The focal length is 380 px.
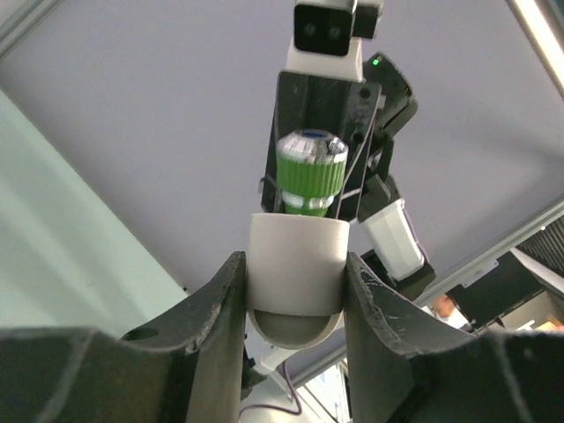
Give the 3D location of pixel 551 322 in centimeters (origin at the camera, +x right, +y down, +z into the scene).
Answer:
(312.6, 129.5, 416.3)

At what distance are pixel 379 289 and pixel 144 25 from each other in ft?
2.92

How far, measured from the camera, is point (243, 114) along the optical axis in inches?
33.60

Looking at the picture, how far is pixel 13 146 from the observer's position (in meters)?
0.71

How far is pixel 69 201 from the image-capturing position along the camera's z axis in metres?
0.74

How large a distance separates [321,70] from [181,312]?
0.24 meters

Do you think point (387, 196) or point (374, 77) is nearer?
point (374, 77)

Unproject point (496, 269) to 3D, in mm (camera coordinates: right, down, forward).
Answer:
(585, 157, 990)

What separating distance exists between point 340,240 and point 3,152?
76.1 centimetres

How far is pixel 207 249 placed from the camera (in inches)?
36.87

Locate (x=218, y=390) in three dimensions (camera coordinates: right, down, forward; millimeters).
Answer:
(-13, 36, 78)

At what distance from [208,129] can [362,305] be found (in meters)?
0.82

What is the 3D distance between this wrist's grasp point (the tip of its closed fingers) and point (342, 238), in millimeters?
31

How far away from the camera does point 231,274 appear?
116 millimetres

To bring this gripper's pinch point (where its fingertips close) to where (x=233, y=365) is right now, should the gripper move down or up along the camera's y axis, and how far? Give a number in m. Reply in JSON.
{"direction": "down", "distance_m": 0.020}

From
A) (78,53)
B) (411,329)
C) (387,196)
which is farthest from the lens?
(78,53)

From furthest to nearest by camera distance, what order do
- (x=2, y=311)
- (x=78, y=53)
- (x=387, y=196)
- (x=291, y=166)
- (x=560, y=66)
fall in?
1. (x=560, y=66)
2. (x=78, y=53)
3. (x=2, y=311)
4. (x=387, y=196)
5. (x=291, y=166)

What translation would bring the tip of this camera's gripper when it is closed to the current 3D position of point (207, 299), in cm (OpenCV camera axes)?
(-2.6, 0.4, -5.4)

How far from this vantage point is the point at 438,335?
2.73 inches

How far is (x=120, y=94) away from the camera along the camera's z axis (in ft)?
2.82

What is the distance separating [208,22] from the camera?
2.660ft

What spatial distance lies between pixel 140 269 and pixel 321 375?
69.5cm

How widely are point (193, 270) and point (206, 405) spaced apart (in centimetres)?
91.2

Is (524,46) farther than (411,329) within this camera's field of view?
Yes

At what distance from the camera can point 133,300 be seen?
2.353ft

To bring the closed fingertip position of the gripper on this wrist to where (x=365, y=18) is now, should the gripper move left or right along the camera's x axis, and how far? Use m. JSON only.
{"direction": "right", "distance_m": 0.052}
